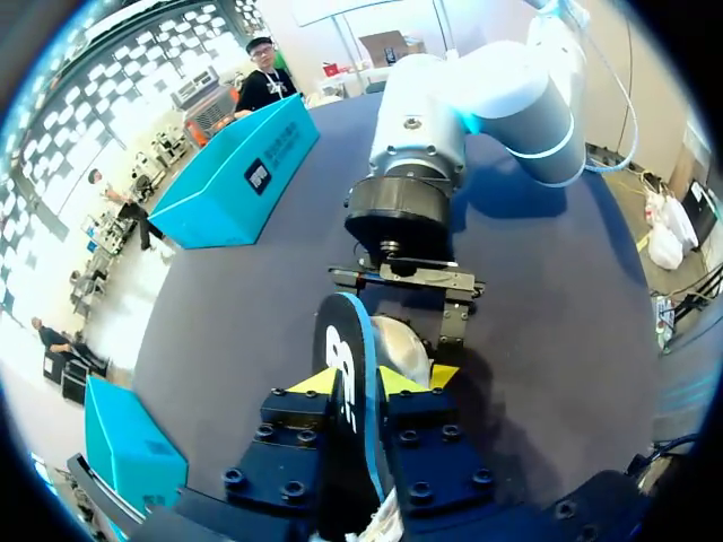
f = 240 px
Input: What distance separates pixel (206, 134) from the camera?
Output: 206.8 cm.
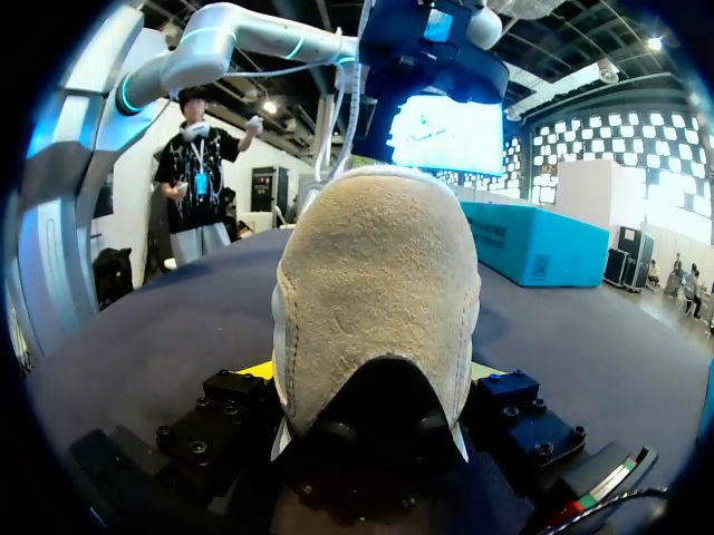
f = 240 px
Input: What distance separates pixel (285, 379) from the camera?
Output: 6.9 cm.
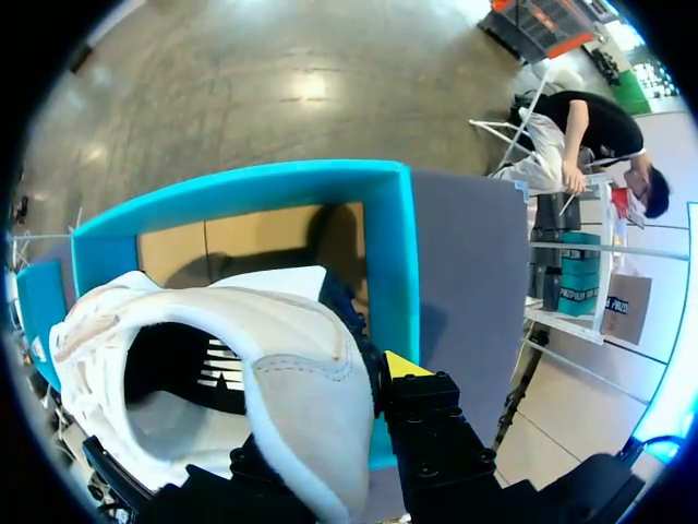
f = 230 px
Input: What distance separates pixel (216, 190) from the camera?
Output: 14.0 cm.
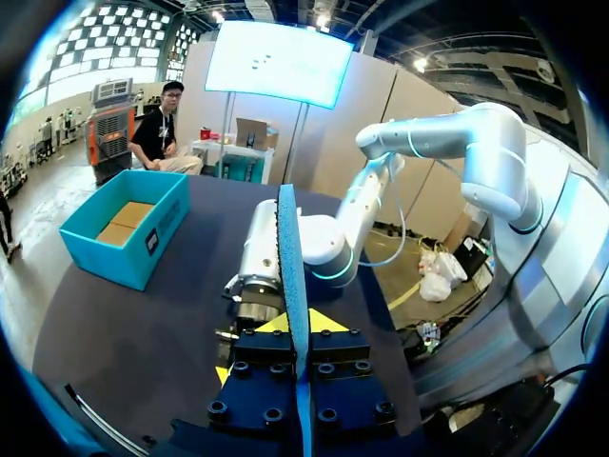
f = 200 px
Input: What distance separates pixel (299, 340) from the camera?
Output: 8.3 cm.
